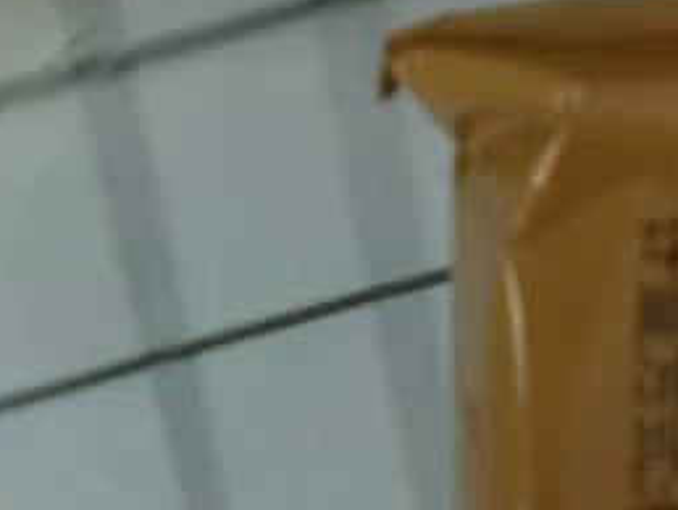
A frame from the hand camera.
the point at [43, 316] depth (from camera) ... 26.5 cm
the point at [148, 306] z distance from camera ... 26.9 cm
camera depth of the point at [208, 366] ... 27.3 cm
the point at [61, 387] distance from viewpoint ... 26.8 cm
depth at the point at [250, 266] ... 27.1 cm
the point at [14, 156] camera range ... 26.0 cm
